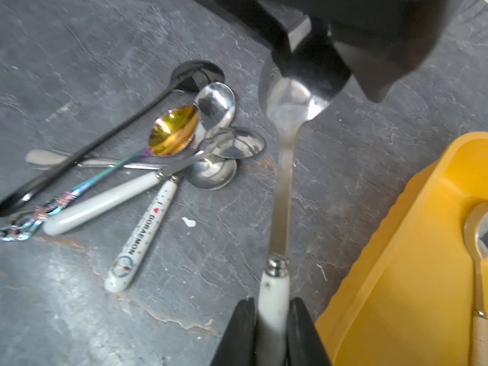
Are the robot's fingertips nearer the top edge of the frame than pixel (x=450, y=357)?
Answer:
yes
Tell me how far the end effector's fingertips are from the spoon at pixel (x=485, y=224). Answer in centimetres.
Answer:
around 22.8 cm
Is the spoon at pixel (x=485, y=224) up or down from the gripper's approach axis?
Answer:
down
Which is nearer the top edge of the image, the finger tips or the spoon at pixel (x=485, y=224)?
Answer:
the spoon at pixel (x=485, y=224)
